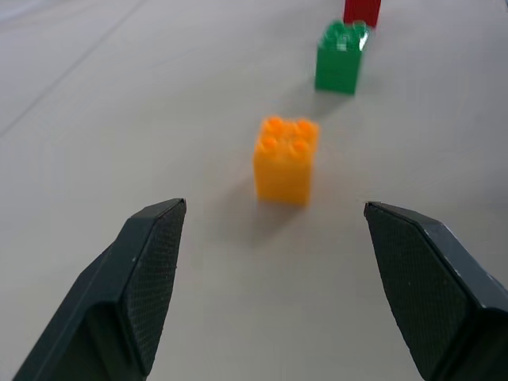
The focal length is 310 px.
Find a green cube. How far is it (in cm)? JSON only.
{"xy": [343, 41], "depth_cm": 24.1}
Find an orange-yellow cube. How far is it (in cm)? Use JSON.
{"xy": [286, 146], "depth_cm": 17.4}
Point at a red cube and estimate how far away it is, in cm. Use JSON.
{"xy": [363, 15], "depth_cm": 30.1}
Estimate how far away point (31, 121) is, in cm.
30.0
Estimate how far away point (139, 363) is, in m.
0.065
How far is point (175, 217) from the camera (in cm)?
8.9
